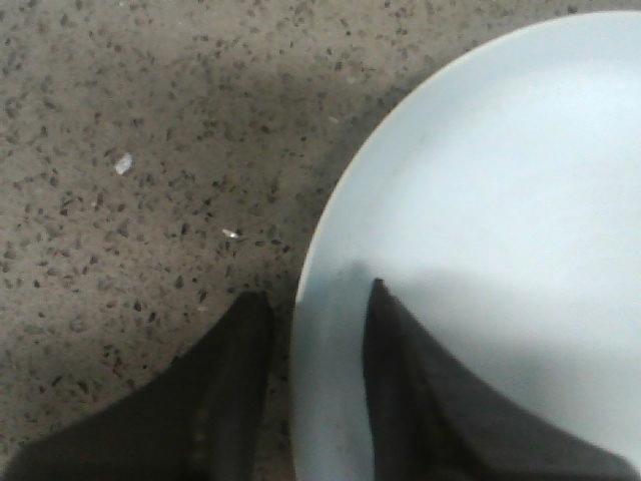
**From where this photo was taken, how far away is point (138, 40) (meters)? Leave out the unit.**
0.143

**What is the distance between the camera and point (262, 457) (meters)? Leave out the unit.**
0.127

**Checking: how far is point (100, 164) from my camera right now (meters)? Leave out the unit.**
0.136

